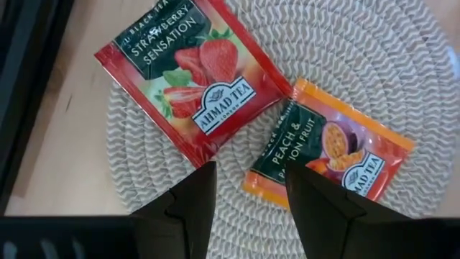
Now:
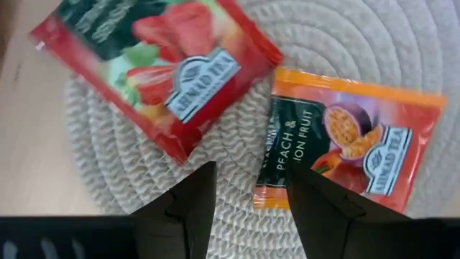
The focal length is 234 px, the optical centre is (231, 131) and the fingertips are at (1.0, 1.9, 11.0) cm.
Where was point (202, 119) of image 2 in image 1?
[221, 133]
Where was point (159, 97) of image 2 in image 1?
[188, 112]
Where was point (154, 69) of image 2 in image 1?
[186, 89]
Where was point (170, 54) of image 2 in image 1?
[201, 78]
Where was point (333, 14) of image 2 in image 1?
[330, 55]
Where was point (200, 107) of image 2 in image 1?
[220, 123]
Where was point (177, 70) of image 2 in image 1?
[205, 91]
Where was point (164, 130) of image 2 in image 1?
[189, 139]
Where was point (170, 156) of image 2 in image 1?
[191, 162]
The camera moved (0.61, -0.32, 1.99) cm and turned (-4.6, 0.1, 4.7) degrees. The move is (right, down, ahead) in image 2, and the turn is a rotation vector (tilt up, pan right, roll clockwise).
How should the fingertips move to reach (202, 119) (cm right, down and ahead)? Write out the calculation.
Same point in image 1: (221, 133)
Lens distortion: small
With the camera's turn undone = (221, 133) rotated by (4.6, -0.1, -4.7) degrees = (220, 115)
Parallax in x = 220 - 202 = 18 px
Pixels from centre = 220 - 231 = -11 px
Depth = (focal length × move right - pixels from centre × move ahead) / parallax = (234 × 0.61 - (-11) × 1.99) / 18 = (142.74 - (-21.89)) / 18 = 164.63 / 18 = 9.1 cm
Right of the camera = (x - centre x) × depth / focal length = (202 - 231) × 9.1 / 234 = -1.1 cm
Down from the camera = (y - centre y) × depth / focal length = (119 - 131) × 9.1 / 234 = -0.5 cm
From the fingertips = (right, down, depth) - fingertips = (-1.1, -0.5, 9.1) - (1.0, 1.9, 11.0) = (-2.1, -2.4, -1.9) cm
Between the fingers? no
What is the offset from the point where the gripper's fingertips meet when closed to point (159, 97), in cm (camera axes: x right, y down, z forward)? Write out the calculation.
Same point in image 1: (188, 112)
Lens distortion: small
With the camera's turn undone = (188, 112) rotated by (4.6, -0.1, -4.7) degrees = (185, 97)
Parallax in x = 185 - 159 = 26 px
Pixels from centre = 185 - 231 = -46 px
Depth = (focal length × move right - pixels from centre × move ahead) / parallax = (234 × 0.61 - (-46) × 1.99) / 26 = (142.74 - (-91.54)) / 26 = 234.28 / 26 = 9.0 cm
Right of the camera = (x - centre x) × depth / focal length = (159 - 231) × 9.0 / 234 = -2.8 cm
Down from the camera = (y - centre y) × depth / focal length = (97 - 131) × 9.0 / 234 = -1.3 cm
From the fingertips = (right, down, depth) - fingertips = (-2.8, -1.3, 9.0) - (1.0, 1.9, 11.0) = (-3.8, -3.2, -2.0) cm
Between the fingers? no
